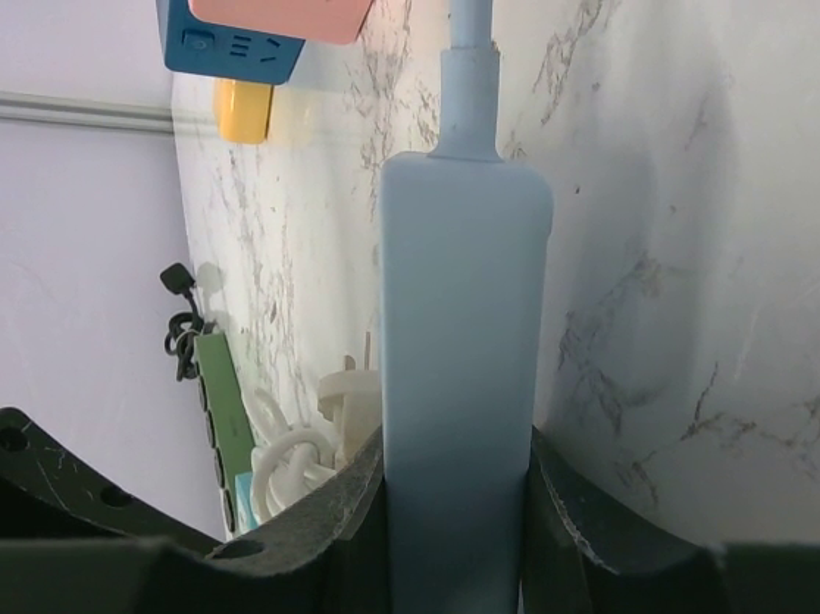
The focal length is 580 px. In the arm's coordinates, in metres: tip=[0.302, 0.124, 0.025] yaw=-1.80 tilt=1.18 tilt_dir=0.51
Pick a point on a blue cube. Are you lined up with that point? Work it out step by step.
Blue cube: at (197, 47)
Spot straight below the gripper: (512, 425)
Offset right in the image: about -0.180 m
Offset up in the image: about 0.152 m
Image right, in the arm's axes = (cos(yaw), sin(yaw)) = (cos(-1.80), sin(-1.80)) = (-0.227, -0.974)
Image up, in the arm's axes = (-sin(yaw), cos(yaw)) = (0.974, -0.227)
Move = offset right * image right + offset up * image up = -0.180 * (-0.227, -0.974) + 0.152 * (0.974, -0.227) = (0.189, 0.141) m
New position = tip + move = (0.302, 0.124) + (0.189, 0.141) = (0.491, 0.265) m
Distance to move = sqrt(0.189^2 + 0.141^2) = 0.236 m
Lined up (within 0.02 m)? 0.236 >= 0.02, so no
